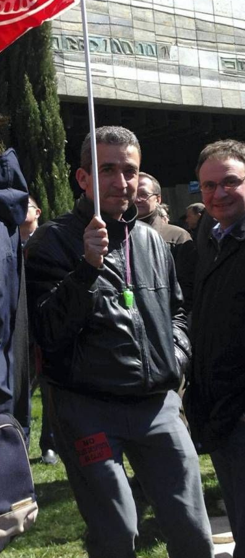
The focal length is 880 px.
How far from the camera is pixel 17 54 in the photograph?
11.0 m

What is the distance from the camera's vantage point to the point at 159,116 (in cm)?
1516

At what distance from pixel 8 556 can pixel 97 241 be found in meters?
2.26

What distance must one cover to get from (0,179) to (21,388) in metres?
0.69

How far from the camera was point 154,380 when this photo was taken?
333 cm

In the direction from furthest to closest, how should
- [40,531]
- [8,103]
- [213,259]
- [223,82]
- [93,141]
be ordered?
[223,82], [8,103], [40,531], [213,259], [93,141]

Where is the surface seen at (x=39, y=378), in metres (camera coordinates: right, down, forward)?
(-0.33, 0.40, 3.51)

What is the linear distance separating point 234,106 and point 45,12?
470 inches

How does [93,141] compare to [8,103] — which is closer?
[93,141]

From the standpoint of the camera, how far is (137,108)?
14.8 meters

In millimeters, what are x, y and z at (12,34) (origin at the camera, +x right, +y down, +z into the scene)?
(-472, -1046, 3757)

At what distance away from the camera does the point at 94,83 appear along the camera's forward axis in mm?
13034

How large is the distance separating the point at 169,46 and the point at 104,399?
11528mm

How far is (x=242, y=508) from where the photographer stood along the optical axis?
3.30m

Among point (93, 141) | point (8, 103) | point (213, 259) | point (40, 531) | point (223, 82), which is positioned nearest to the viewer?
point (93, 141)

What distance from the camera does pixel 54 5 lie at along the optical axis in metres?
3.73

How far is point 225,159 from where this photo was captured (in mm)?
3655

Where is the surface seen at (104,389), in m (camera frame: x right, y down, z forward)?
(-0.07, 0.41, 3.26)

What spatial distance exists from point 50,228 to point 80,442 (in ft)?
2.80

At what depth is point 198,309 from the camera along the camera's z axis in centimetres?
369

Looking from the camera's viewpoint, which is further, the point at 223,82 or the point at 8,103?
the point at 223,82

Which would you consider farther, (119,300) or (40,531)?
(40,531)

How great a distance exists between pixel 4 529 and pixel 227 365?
4.56 feet
